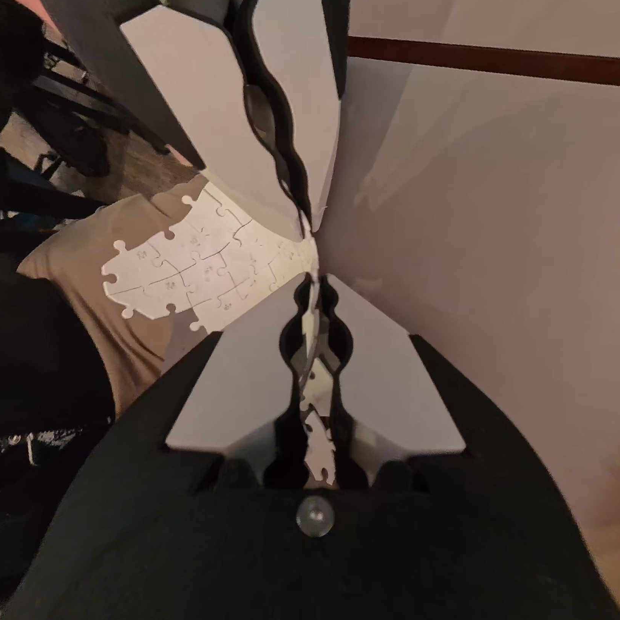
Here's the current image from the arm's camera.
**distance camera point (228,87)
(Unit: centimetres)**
The camera is 10.0 centimetres from point (228,87).

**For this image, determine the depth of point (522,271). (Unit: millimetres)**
118 millimetres from the camera.

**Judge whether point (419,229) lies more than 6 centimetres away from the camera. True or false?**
True.

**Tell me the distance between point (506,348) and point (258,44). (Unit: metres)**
0.141 metres or so.

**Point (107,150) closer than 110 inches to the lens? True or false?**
True.

